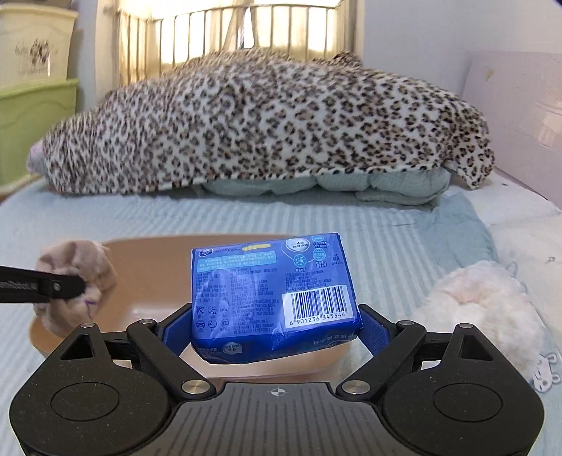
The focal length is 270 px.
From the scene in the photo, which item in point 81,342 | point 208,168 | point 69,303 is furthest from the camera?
point 208,168

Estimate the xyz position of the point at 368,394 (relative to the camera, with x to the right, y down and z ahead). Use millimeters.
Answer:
(21, 39, 53)

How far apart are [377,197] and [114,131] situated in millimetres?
802

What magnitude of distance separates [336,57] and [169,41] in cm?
135.4

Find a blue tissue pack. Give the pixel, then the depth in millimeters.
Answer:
[272, 292], 129 millimeters

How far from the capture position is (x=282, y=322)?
11.9 cm

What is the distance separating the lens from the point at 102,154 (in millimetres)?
681

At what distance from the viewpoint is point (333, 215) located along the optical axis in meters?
0.620

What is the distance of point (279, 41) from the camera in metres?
1.621

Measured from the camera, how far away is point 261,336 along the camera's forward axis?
115 mm

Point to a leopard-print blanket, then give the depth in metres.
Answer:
(265,125), 0.607 metres

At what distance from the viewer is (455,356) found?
61 millimetres

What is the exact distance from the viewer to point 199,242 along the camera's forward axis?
33.3 cm

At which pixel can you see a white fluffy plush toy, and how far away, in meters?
(486,310), 0.209 meters

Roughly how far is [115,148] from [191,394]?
2.702ft

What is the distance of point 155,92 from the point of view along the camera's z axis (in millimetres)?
688

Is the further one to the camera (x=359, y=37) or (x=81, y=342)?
(x=359, y=37)

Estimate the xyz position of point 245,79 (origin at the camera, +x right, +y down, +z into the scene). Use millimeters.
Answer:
(-89, -384, 623)

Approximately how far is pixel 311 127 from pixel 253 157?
156mm

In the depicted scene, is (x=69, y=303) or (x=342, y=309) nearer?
(x=342, y=309)
